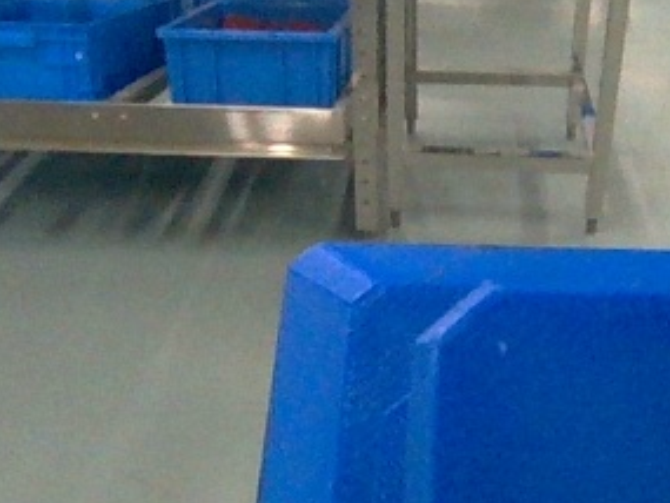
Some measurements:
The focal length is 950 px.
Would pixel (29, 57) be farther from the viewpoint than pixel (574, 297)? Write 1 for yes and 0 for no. 1
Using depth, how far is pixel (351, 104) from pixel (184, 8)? ~69 centimeters.
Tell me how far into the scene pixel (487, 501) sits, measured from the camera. ~6 centimeters.
